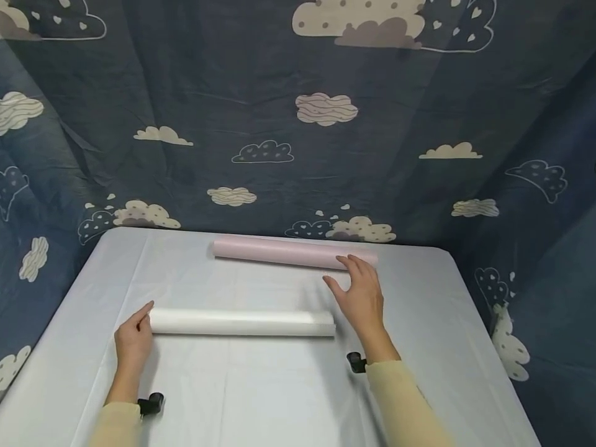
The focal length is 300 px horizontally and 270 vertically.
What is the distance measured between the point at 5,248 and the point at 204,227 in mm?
450

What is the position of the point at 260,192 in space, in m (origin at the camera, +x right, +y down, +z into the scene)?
(-0.096, -0.088, 0.759)

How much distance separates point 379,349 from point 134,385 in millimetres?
420

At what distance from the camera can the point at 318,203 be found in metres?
0.791

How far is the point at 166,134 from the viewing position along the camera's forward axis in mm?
615

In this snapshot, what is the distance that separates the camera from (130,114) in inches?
22.91

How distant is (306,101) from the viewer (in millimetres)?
579

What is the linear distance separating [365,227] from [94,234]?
0.764 metres

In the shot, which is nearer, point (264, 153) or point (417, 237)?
point (264, 153)

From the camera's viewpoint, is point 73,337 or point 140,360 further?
point 73,337

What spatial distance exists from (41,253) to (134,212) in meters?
0.269

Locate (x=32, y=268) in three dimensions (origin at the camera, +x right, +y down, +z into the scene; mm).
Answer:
(-532, 101, 538)

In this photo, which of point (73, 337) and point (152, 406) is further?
point (73, 337)

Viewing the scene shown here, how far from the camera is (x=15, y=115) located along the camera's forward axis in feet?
1.631

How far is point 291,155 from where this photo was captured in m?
0.673

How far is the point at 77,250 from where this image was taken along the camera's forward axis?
713 mm

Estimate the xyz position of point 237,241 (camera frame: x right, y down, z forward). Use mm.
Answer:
(-161, 54, 789)

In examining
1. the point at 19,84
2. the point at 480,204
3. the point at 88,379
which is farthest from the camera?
the point at 480,204

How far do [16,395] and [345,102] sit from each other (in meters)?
0.874

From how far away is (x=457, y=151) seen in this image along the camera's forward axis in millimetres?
680

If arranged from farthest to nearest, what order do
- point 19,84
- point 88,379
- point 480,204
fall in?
point 480,204 > point 88,379 > point 19,84

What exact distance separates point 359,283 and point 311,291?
0.190 meters

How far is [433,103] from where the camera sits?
0.586 metres
